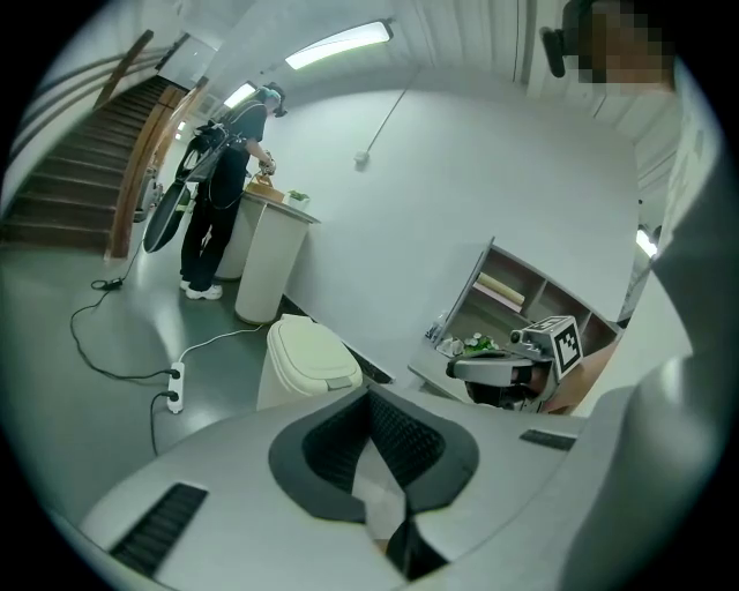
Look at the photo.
* **deeper of the surface at (419, 350) and the surface at (359, 199):** the surface at (359, 199)
* **viewer distance to the person at pixel (225, 219):** 92 cm
* **the surface at (441, 380) distance to camera:** 56 cm
* **estimated 3D distance, the surface at (249, 319) to the person at pixel (225, 219):** 70 cm
* **the surface at (359, 199)–the surface at (441, 380) distance:** 126 cm
* **the surface at (249, 319) distance to camera:** 104 cm
* **the surface at (270, 191) camera depth:** 113 cm
* **distance camera to the surface at (280, 289):** 113 cm
